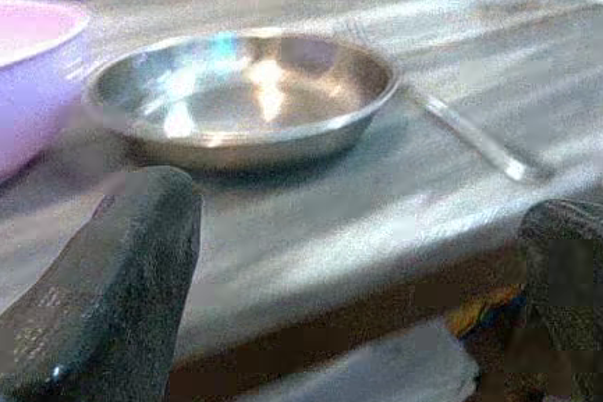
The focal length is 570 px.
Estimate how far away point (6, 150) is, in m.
0.225
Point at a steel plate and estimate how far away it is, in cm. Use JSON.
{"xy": [244, 95], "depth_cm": 32.5}
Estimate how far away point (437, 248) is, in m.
0.225
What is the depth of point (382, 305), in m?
0.226
